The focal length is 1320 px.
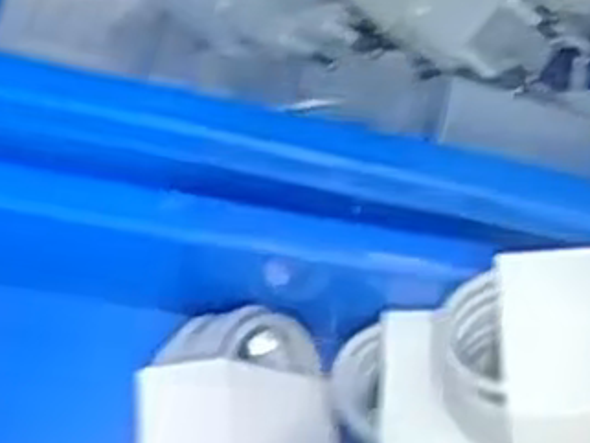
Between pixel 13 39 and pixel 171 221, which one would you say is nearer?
pixel 171 221

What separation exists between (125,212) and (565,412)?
0.392ft

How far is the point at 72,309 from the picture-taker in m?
0.38

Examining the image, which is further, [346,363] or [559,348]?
[346,363]

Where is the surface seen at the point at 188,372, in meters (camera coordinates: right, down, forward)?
(-0.027, 0.039, 0.345)

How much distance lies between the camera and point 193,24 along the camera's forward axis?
36.9cm

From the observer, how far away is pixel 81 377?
0.36 m

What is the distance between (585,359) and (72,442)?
13.4cm

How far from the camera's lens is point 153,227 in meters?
0.34

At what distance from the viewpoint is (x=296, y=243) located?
336 mm

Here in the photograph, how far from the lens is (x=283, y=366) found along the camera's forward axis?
361 millimetres

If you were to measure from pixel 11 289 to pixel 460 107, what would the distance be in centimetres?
13.5

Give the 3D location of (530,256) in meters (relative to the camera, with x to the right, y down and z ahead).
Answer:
(0.057, 0.008, 0.318)

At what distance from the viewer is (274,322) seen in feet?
1.18

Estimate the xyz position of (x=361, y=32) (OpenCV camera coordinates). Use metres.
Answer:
(0.019, -0.053, 0.369)

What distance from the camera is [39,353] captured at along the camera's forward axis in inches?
14.44

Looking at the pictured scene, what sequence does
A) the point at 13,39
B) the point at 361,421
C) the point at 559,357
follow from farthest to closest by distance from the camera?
the point at 13,39, the point at 361,421, the point at 559,357

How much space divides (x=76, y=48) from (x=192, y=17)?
0.04m

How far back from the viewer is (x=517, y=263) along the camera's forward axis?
31.9cm

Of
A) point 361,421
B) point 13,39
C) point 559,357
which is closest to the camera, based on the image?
point 559,357

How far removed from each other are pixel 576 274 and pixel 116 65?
0.16 metres

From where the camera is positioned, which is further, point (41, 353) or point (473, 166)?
point (41, 353)
